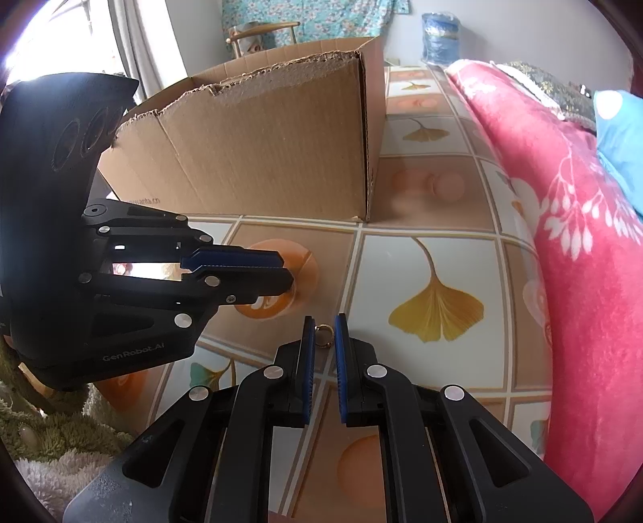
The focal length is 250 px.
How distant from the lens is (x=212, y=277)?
0.105 metres

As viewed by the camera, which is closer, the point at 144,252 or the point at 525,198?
the point at 144,252

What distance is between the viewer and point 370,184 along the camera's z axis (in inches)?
6.05

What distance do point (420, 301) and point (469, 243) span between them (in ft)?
0.178

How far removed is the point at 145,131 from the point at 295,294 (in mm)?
167

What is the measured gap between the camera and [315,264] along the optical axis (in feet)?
0.511

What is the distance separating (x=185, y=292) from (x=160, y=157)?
13.5 cm

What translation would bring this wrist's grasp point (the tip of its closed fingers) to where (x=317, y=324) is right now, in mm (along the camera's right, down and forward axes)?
(-7, -4, 3)

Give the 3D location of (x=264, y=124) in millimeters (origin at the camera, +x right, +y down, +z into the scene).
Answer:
(-36, -78, 118)

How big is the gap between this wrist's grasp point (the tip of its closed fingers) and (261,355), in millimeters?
40

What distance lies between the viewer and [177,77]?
102.5 centimetres

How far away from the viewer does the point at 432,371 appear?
0.346ft

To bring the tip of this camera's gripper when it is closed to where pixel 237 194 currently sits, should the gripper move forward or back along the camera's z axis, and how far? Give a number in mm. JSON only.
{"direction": "forward", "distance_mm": 43}

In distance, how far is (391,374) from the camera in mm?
77

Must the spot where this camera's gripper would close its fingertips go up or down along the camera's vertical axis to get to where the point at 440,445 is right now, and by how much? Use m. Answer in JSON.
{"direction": "down", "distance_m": 0.019}

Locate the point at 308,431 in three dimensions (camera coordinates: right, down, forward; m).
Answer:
(-0.010, 0.080, 0.099)

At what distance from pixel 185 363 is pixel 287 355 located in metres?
0.082

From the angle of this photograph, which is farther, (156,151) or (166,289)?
(156,151)

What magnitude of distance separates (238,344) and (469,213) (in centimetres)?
17.4

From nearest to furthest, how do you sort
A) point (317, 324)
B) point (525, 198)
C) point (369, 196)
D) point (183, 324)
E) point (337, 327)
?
point (183, 324) < point (337, 327) < point (317, 324) < point (369, 196) < point (525, 198)

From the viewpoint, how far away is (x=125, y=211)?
0.110 metres

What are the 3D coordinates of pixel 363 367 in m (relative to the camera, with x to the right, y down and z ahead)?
(0.012, 0.037, 0.084)

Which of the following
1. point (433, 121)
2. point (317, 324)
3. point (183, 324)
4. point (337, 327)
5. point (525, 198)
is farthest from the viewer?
point (433, 121)

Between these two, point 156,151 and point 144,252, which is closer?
point 144,252

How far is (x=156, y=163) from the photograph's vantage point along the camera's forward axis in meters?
0.155

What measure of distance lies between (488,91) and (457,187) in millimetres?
328

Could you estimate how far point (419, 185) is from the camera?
0.181 metres
